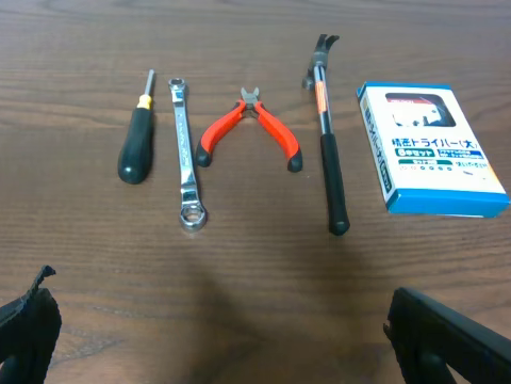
Query: If the photo were flipped vertically, which side would the black handle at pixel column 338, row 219 be on, left or right?
Result: right
Query: Suppose the picture is rotated 270 degrees counterclockwise. Is the blue-and-white box at pixel column 434, row 171 then in the bottom or top half?
Result: bottom
Query: With the picture turned half a revolution, where would the black handle lie relative to the gripper, right or left?
Result: left
